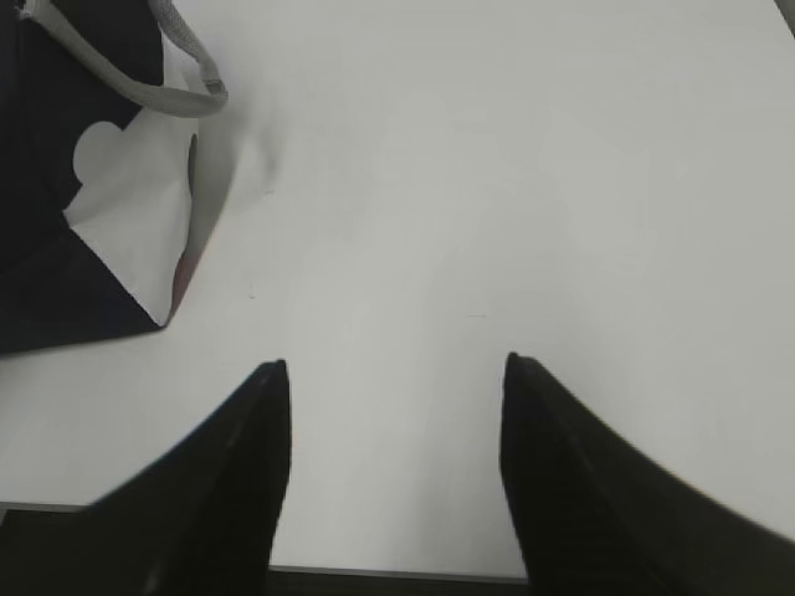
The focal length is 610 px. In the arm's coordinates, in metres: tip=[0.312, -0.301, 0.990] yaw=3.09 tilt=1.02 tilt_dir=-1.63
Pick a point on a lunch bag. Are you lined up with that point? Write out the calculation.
Lunch bag: pixel (75, 186)
Spot straight below the gripper: (385, 577)
Error right in the image ≈ -0.172 m
Error up in the image ≈ 0.190 m
Image right, in the arm's axes = (cos(yaw), sin(yaw)) = (cos(3.09), sin(3.09)) = (-0.999, 0.052)
Image up, in the arm's axes = (-sin(yaw), cos(yaw)) = (-0.052, -0.999)
Move = error right × image right + error up × image up = -0.172 × (-0.999, 0.052) + 0.190 × (-0.052, -0.999) = (0.162, -0.199) m
New position = tip + move = (0.312, -0.301) + (0.162, -0.199) = (0.474, -0.500) m
Distance to move = √(0.162² + (-0.199)²) = 0.257 m
Lined up (within 0.02 m)? 0.257 ≥ 0.02, so no
